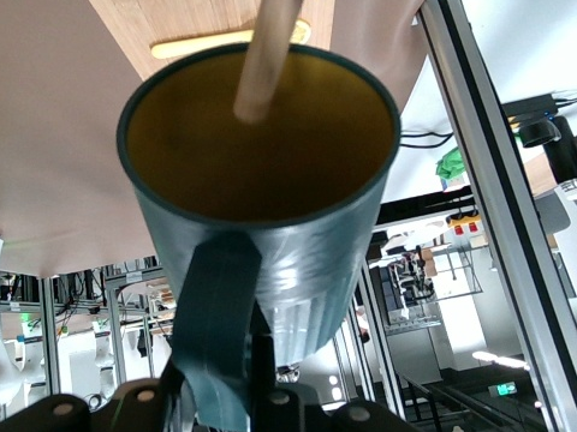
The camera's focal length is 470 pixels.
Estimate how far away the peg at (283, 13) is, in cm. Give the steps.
Physical size ≈ 1.1 cm
Endpoints: (259, 6), (297, 18)
Size in the image = sqrt((297 - 259)^2 + (18 - 6)^2) = 40 px
Distance = focal length * physical size / size in the image = 470 * 1.1 / 40 = 12.9 cm
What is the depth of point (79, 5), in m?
0.455
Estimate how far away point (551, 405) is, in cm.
43.1
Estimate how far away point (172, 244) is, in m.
0.128
